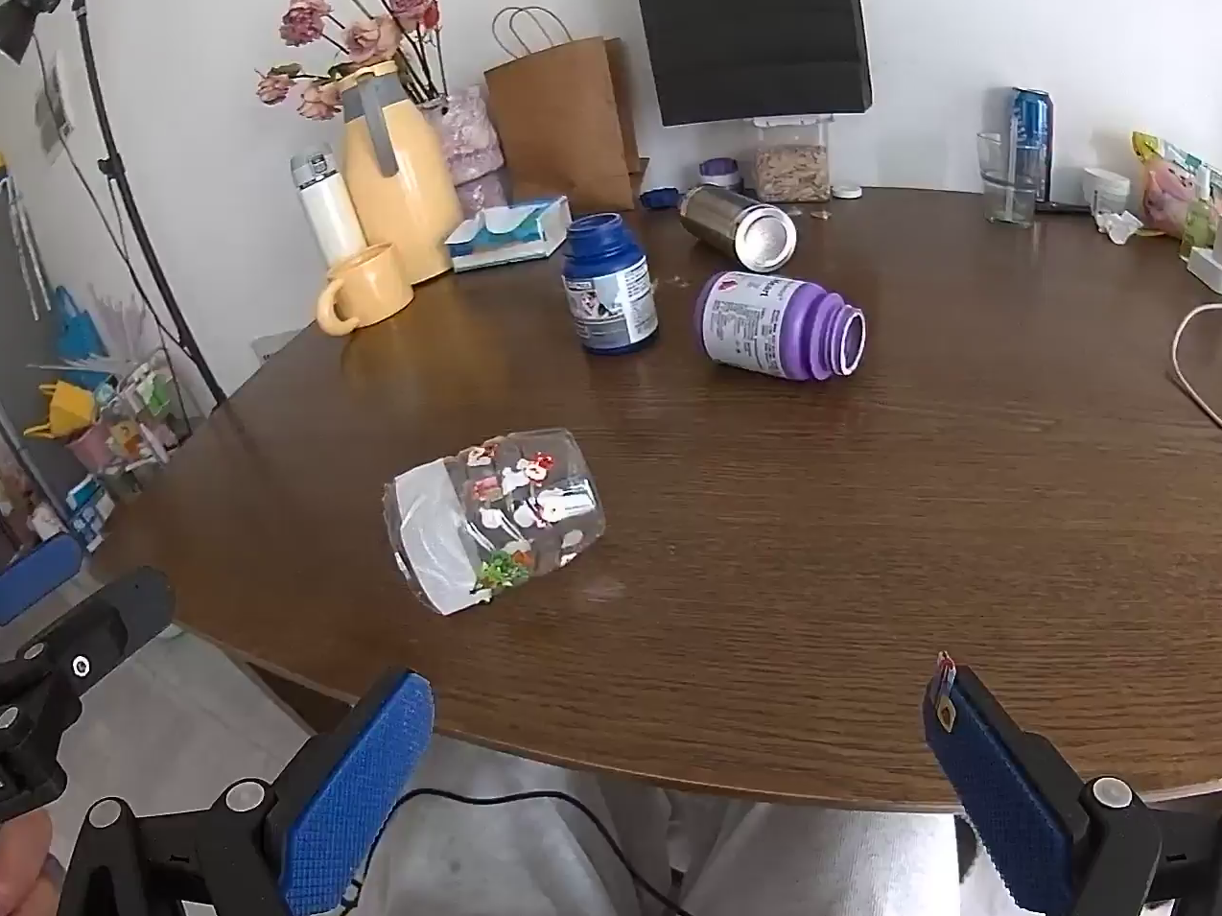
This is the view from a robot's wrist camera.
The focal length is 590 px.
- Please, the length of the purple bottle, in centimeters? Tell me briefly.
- around 10.8 centimetres
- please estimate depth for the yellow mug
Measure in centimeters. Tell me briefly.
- The depth is 57.7 centimetres.
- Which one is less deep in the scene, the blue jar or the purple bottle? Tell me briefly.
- The purple bottle is in front.
